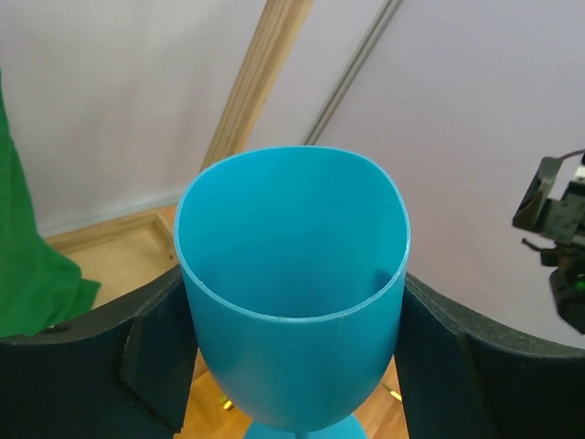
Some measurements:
### Should you shift left or right to be lined up with the wooden post seen at (279, 25)?
left

### I'd like the distance from the camera to the wooden post seen at (279, 25). [centimetres] Round it. Just the number.
39

